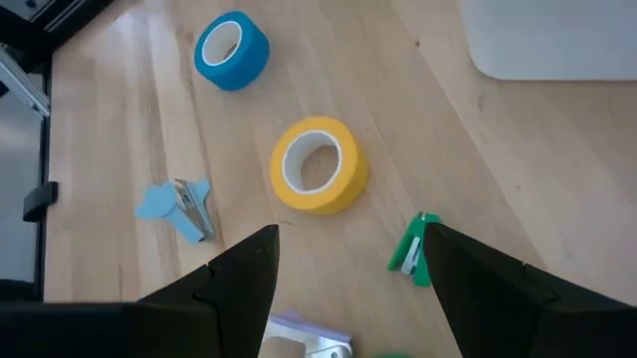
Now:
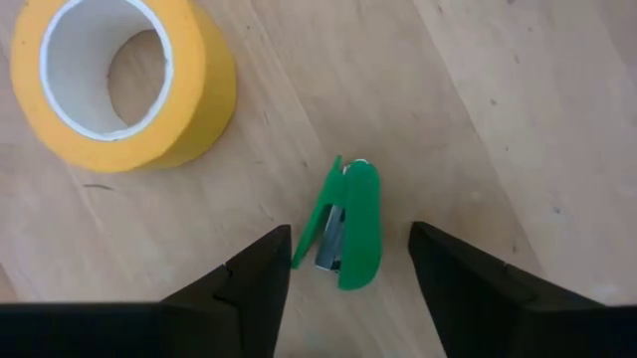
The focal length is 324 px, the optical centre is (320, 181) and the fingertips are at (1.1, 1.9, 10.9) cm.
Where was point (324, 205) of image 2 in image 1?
[410, 236]
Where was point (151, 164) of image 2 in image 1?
[322, 209]
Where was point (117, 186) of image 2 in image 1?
[296, 223]
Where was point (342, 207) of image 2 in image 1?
[420, 238]
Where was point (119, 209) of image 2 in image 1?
[296, 235]
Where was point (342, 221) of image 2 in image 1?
[419, 246]
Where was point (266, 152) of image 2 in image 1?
[381, 209]
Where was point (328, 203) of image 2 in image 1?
[412, 234]
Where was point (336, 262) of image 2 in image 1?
[413, 270]
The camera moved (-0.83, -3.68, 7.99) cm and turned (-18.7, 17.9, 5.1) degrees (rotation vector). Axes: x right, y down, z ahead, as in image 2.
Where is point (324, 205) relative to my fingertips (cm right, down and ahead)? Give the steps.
In image 1: (410, 236)
Lens distortion: small
With the camera's turn undone = (410, 236) rotated by (18.7, -17.9, -5.1) degrees = (306, 125)
Disparity in y = 125 - 205 = -80 px
Pixels from centre = 125 - 181 = -56 px
Depth = (focal length * move down - pixels from centre * move ahead) / disparity = (324 * (-3.68) - (-56) * 7.99) / (-80) = (-1192.32 - (-447.44)) / (-80) = -744.88 / (-80) = 9.3 cm
Right of the camera = (x - centre x) * depth / focal length = (324 - 320) * 9.3 / 324 = 0.1 cm
Down from the camera = (y - centre y) * depth / focal length = (205 - 181) * 9.3 / 324 = 0.7 cm
Offset = (right, down, depth) - fingertips = (0.1, 0.7, 9.3) - (1.1, 1.9, 10.9) = (-1.0, -1.2, -1.6) cm
Between the fingers? maybe
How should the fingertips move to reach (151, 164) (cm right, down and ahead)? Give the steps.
In image 1: (322, 209)
Lens distortion: small
With the camera's turn undone = (322, 209) rotated by (18.7, -17.9, -5.1) degrees = (213, 104)
Disparity in x = 213 - 151 = 62 px
Pixels from centre = 213 - 320 = -107 px
Depth = (focal length * move right - pixels from centre * move ahead) / disparity = (324 * (-0.83) - (-107) * 7.99) / 62 = (-268.92 - (-854.93)) / 62 = 586.01 / 62 = 9.5 cm
Right of the camera = (x - centre x) * depth / focal length = (151 - 320) * 9.5 / 324 = -5.0 cm
Down from the camera = (y - centre y) * depth / focal length = (164 - 181) * 9.5 / 324 = -0.5 cm
Offset = (right, down, depth) - fingertips = (-5.0, -0.5, 9.5) - (1.1, 1.9, 10.9) = (-6.1, -2.4, -1.4) cm
Between the fingers? no
